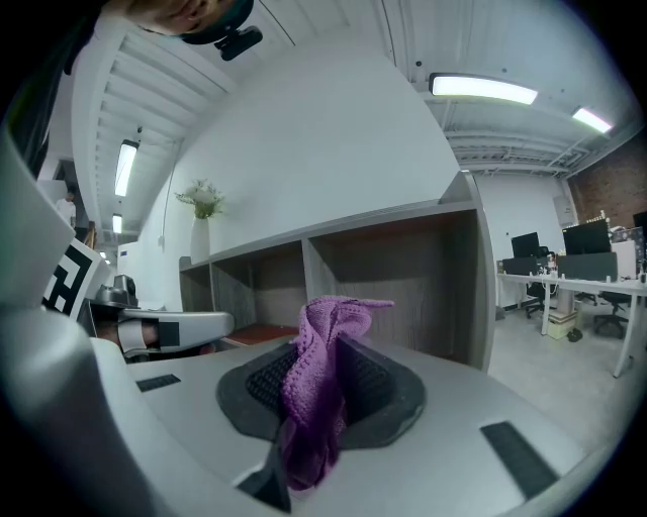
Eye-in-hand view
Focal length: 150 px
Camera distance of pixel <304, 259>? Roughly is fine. around 0.24 m
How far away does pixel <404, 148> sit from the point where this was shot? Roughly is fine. around 0.30 m
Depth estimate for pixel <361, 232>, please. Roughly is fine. around 0.23 m
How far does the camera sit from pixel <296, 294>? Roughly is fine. around 0.40 m
